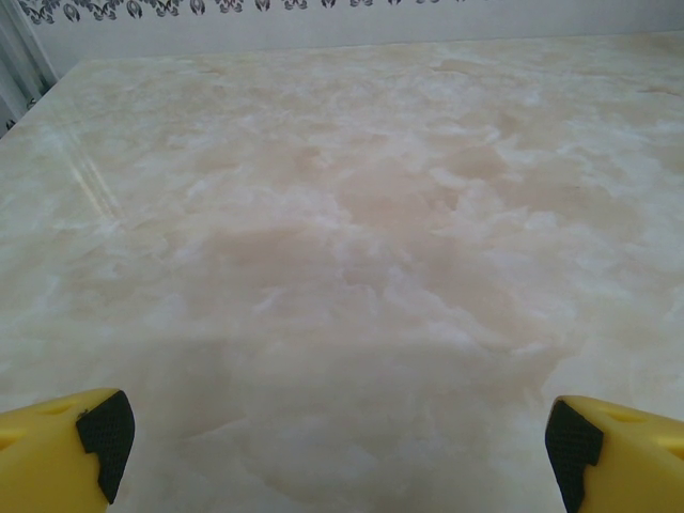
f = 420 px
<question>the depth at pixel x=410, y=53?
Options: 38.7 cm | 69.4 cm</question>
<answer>38.7 cm</answer>
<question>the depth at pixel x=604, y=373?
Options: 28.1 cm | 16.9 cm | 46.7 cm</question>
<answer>16.9 cm</answer>
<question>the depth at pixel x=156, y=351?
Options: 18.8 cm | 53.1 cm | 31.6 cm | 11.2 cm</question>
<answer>18.8 cm</answer>
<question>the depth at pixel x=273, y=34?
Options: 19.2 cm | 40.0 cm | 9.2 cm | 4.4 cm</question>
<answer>40.0 cm</answer>
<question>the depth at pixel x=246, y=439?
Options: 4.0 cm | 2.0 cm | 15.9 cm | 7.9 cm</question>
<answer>15.9 cm</answer>
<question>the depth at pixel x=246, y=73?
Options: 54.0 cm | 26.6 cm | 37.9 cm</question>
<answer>37.9 cm</answer>
